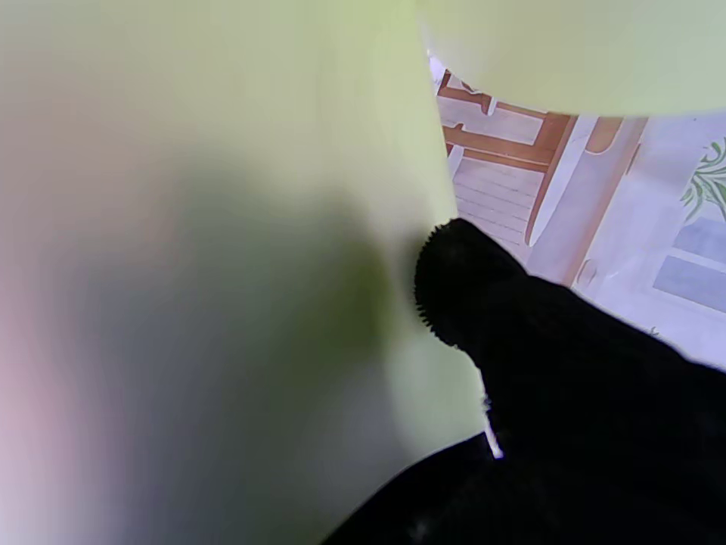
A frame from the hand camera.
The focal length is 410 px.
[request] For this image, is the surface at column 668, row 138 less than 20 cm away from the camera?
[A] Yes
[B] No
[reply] B
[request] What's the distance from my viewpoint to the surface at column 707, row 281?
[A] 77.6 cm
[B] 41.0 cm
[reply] B
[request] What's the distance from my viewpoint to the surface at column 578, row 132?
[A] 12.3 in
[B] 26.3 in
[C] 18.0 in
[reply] C
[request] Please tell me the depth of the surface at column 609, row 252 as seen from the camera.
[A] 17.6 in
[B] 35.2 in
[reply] A
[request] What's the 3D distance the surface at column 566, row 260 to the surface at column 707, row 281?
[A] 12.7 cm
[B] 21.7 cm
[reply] A
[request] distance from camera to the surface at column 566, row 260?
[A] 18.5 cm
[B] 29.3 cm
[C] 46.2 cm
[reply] C
